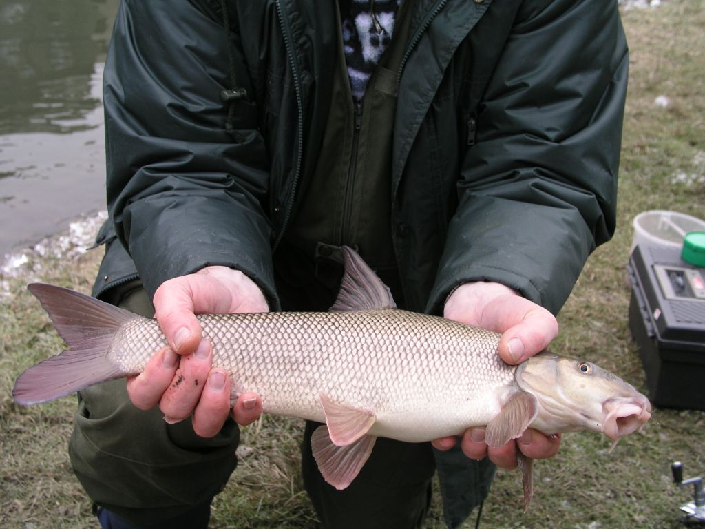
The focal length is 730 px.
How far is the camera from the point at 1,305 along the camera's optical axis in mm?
3379

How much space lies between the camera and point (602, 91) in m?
2.03

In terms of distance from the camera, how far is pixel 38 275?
12.2ft

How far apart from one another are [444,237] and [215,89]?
79 cm

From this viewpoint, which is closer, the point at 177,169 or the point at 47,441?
the point at 177,169

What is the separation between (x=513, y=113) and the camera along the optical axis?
79.6 inches

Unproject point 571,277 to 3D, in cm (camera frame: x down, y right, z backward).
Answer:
(3, 56, -188)

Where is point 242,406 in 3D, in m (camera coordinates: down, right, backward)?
(0.31, -0.24, -1.62)

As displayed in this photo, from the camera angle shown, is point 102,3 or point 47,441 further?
point 102,3

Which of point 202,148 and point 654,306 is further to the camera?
point 654,306

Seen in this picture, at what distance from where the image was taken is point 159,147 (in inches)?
78.8

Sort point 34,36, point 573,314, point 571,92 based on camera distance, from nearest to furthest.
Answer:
point 571,92 → point 573,314 → point 34,36

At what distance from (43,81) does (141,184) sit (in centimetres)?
555

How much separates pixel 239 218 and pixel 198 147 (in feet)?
0.79

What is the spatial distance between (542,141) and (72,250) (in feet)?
10.2

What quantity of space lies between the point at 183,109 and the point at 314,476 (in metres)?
1.24

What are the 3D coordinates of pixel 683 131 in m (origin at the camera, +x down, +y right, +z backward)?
(-0.95, 2.36, -5.20)

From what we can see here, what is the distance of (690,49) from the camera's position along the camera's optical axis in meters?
6.80

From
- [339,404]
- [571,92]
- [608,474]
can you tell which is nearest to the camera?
[339,404]

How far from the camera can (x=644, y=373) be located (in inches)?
121

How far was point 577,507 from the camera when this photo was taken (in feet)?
8.07

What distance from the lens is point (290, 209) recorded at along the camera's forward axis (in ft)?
6.89

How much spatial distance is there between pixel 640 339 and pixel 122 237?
2.22 metres
